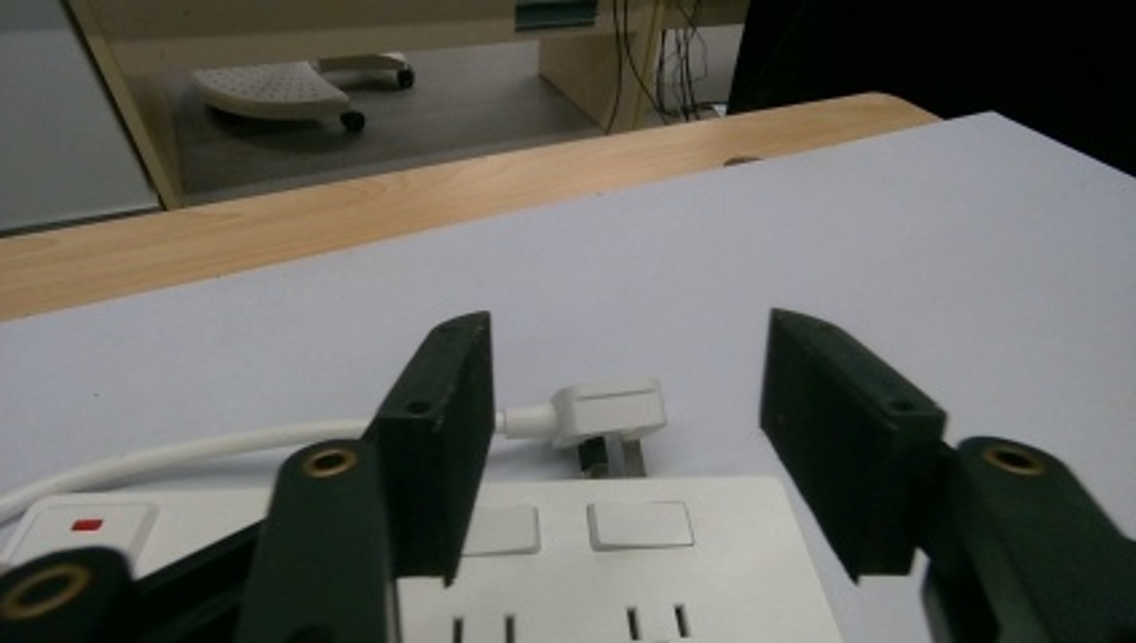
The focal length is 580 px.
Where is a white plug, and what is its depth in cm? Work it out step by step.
Position in the image: (590, 411)
Edge pixels: (577, 387), (583, 441)
Span in the image = √((583 - 577)² + (441 - 387)²) = 54 px
True span ≈ 1.7 cm
Distance from the camera = focal length · true span / span in the image = 580 · 1.7 / 54 = 18.3 cm
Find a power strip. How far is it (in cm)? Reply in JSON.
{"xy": [657, 558], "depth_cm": 16.0}
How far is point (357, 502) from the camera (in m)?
0.06
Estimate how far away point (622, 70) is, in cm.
159.1
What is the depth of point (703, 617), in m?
0.15
